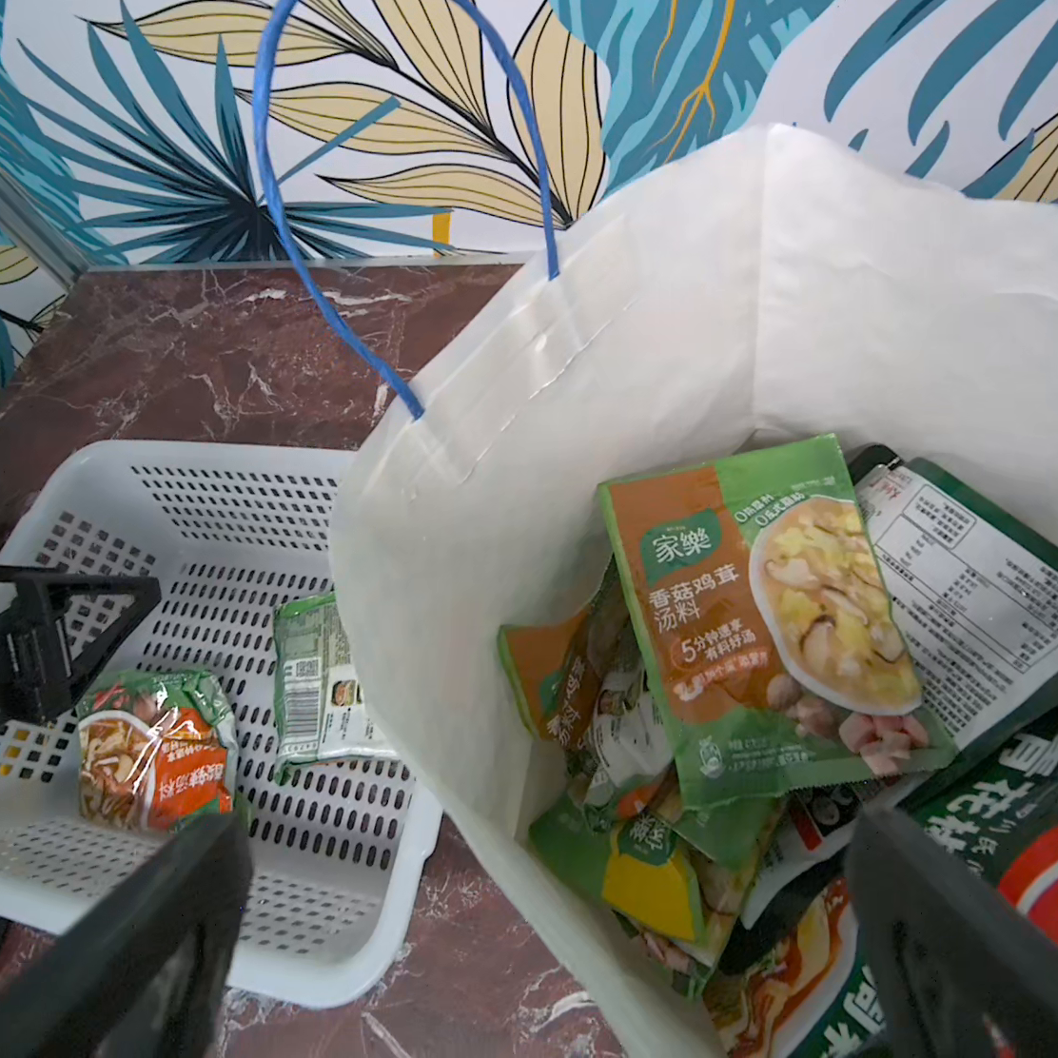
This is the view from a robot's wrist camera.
Suppose the right side of the image were blacked out. Would the packet @ column 783, row 683 be hidden?
Answer: yes
Where should a robot be, right or left of the white basket @ column 212, row 517, to push it away from the side edge of the picture it's nearest?
Answer: left
To slide the packet @ column 783, row 683 to the nearest side edge of the photo, which way should it move, right or left?
Answer: right
